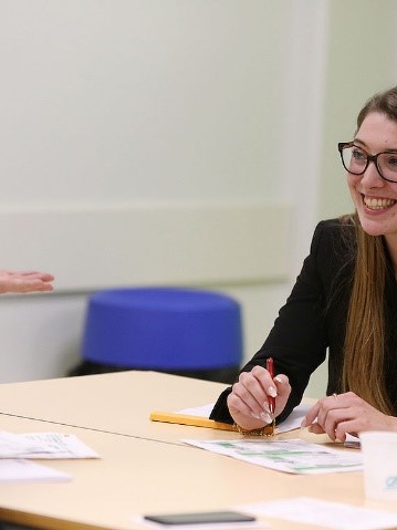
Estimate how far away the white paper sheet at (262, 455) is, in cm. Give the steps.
Edges: (185, 440), (361, 467)
Actual size ≈ 33.2 cm
Size in the image = sqrt((361 - 185)^2 + (467 - 440)^2) = 178 px
Focal length ≈ 2470 px
Depth = focal length * actual size / size in the image = 2470 * 33.2 / 178 = 460.7 cm
